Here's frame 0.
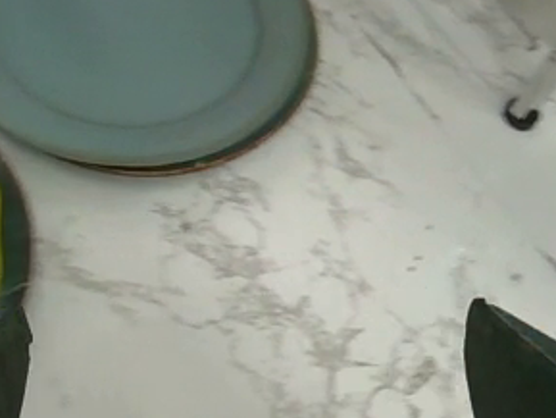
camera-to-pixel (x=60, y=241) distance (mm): 411
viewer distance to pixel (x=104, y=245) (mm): 414
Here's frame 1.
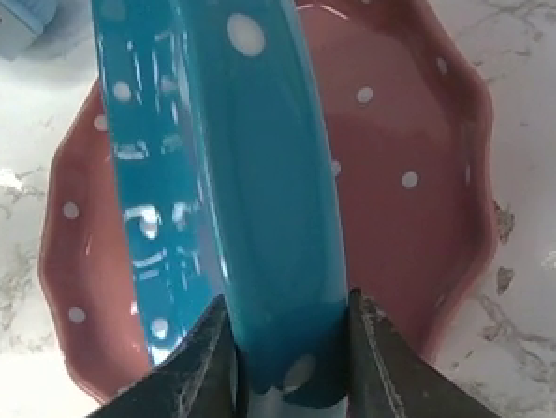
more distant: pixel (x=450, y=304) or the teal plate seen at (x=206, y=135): pixel (x=450, y=304)
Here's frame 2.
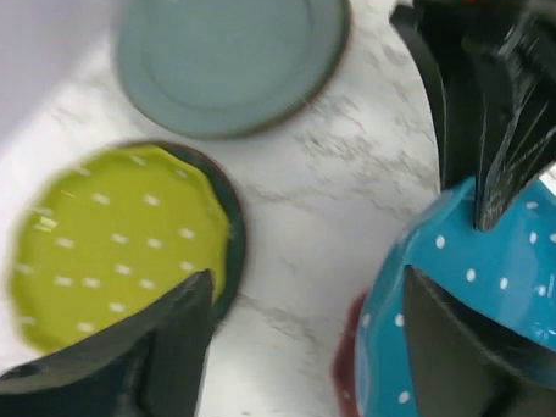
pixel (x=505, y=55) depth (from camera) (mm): 177
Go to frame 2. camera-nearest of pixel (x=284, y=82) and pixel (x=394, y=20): pixel (x=394, y=20)
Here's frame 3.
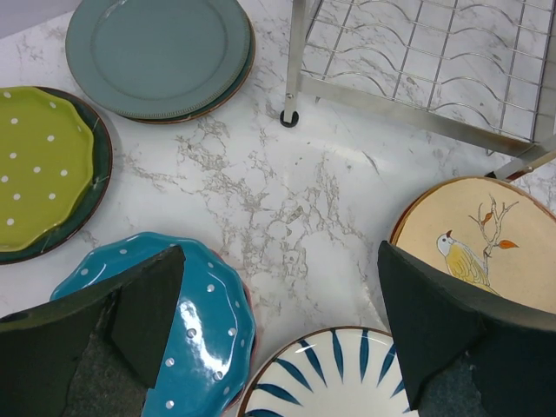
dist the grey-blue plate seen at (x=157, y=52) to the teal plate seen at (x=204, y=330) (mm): 338
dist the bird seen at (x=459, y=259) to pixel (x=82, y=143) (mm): 435
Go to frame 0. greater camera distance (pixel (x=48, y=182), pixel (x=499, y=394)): pixel (x=48, y=182)
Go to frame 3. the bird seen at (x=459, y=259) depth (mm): 360
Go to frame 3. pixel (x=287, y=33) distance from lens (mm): 464
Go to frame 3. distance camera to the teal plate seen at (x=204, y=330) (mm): 336
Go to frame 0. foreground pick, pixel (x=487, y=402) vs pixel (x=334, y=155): pixel (x=487, y=402)
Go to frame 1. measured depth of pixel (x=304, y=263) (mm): 125
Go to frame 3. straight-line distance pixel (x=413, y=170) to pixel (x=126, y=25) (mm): 404
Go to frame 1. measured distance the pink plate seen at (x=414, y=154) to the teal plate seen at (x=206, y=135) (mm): 156
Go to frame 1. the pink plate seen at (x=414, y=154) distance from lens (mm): 261
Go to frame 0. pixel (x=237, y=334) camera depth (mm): 402
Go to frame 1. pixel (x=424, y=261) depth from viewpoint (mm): 250
